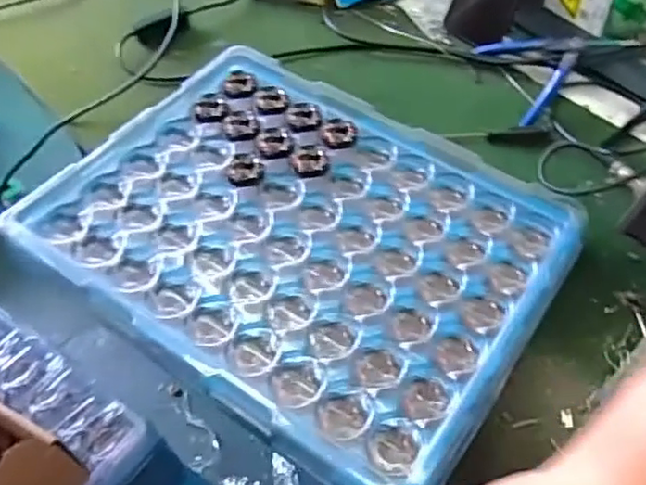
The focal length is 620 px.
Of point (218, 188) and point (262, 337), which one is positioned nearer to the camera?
point (262, 337)

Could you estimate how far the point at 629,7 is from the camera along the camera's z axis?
0.602 m

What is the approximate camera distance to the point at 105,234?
512mm

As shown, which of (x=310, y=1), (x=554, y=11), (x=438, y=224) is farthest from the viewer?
(x=310, y=1)

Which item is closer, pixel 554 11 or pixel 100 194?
pixel 100 194

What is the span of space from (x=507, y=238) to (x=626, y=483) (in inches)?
9.77

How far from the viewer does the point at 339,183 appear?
20.62 inches

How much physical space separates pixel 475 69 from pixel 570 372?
34.9cm

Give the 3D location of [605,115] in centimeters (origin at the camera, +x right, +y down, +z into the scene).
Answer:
(28.6, -12.8, 58.8)

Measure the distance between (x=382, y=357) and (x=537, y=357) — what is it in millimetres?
116

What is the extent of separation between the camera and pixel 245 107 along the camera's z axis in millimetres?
575

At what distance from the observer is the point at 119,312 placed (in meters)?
0.445

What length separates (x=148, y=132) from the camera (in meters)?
0.565

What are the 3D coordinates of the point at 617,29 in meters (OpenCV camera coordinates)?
(0.316, -0.229, 0.619)

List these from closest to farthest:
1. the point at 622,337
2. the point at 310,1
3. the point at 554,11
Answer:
1. the point at 622,337
2. the point at 554,11
3. the point at 310,1

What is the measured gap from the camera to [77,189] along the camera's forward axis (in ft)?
1.745

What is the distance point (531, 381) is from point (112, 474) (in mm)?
375

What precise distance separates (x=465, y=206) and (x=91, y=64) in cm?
46.1

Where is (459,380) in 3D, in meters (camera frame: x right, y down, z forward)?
(0.091, 0.091, 0.403)

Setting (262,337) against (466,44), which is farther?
(466,44)

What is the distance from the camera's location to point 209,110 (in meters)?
0.574

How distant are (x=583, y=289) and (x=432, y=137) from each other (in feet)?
0.589

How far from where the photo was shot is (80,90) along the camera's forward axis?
0.720 m
